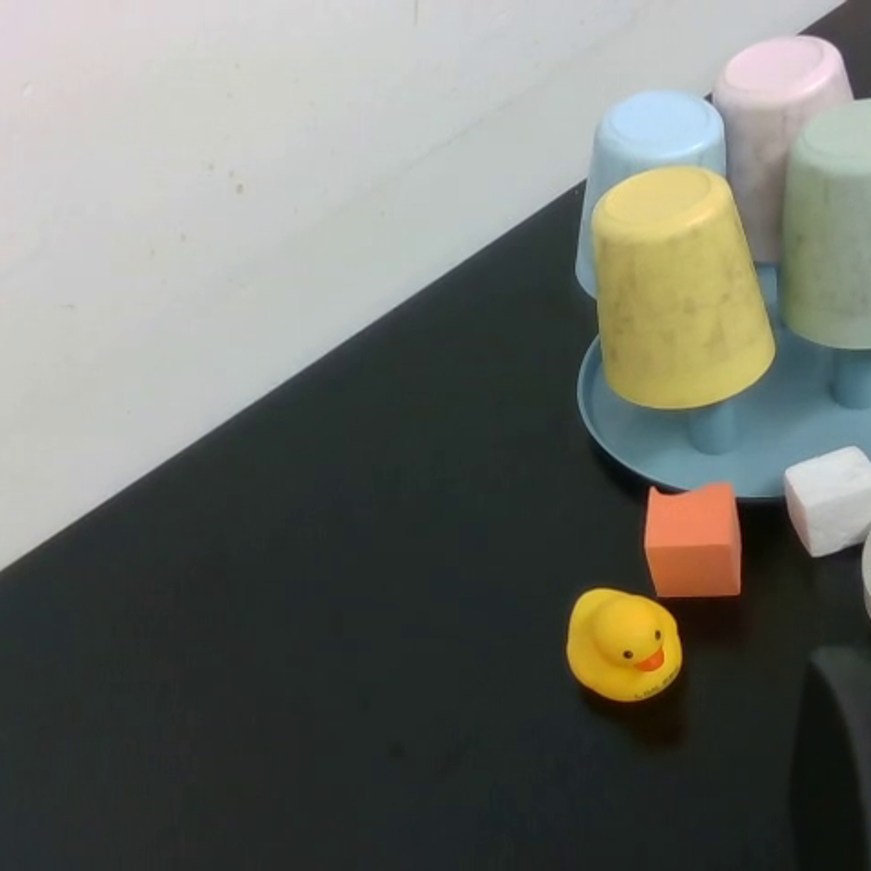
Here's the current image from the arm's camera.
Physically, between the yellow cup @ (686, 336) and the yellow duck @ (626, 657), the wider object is the yellow cup.
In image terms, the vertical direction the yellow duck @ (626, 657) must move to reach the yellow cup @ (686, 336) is up.
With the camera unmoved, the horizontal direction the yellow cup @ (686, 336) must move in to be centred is left.
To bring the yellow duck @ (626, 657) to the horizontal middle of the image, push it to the left.
